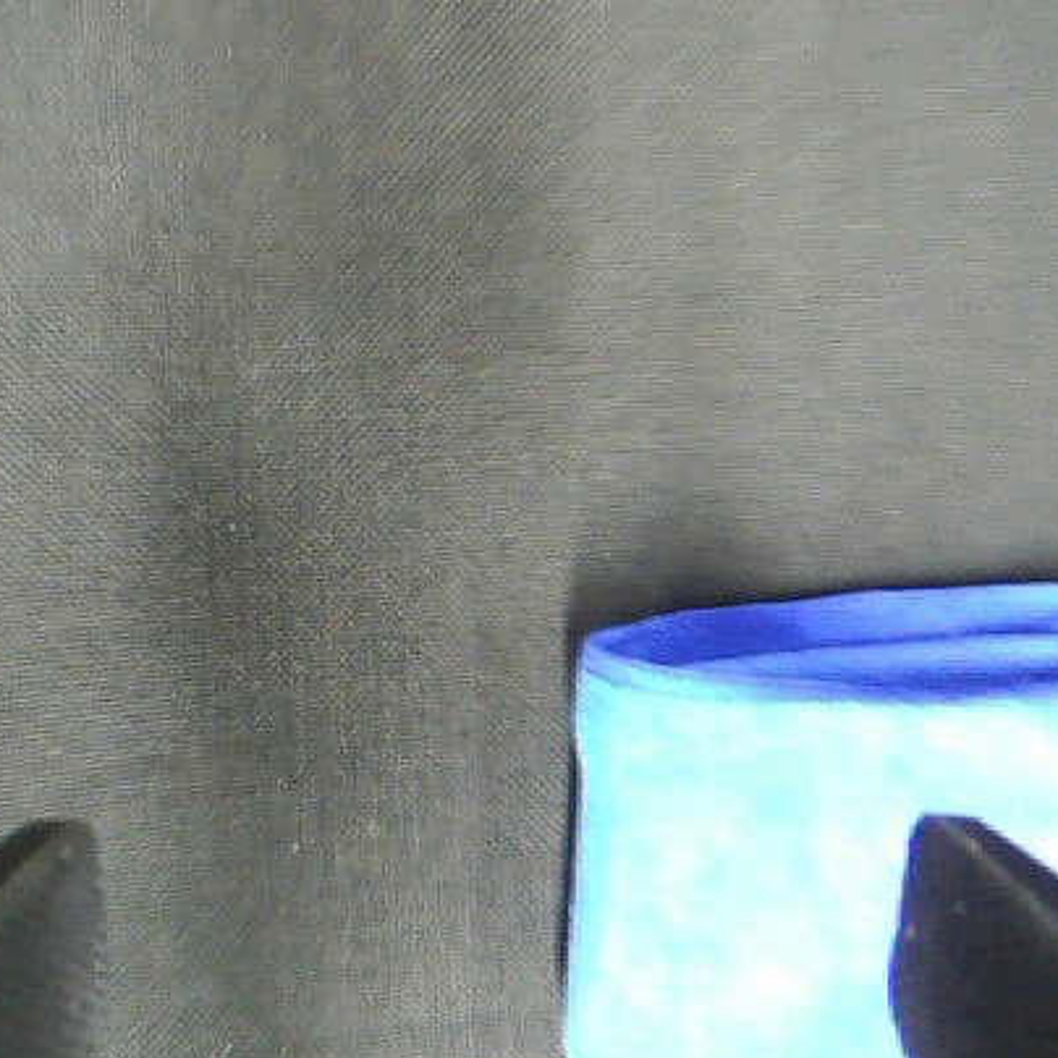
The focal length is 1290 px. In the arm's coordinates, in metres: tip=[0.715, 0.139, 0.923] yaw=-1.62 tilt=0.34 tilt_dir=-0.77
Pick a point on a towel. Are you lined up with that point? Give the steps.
Towel: at (763, 745)
Where the gripper would land: (302, 613)
Error right in the image ≈ 0.100 m
Error up in the image ≈ -0.027 m
Image right, in the arm's axes = (cos(yaw), sin(yaw)) = (cos(-1.62), sin(-1.62)) = (-0.049, -0.999)
Image up, in the arm's axes = (-sin(yaw), cos(yaw)) = (0.999, -0.049)
Move = error right × image right + error up × image up = 0.100 × (-0.049, -0.999) + (-0.027) × (0.999, -0.049) = (-0.032, -0.099) m
New position = tip + move = (0.715, 0.139) + (-0.032, -0.099) = (0.683, 0.040) m
Length of the move = √((-0.032)² + (-0.099)²) = 0.104 m
Lined up (within 0.02 m)? 0.104 ≥ 0.02, so no
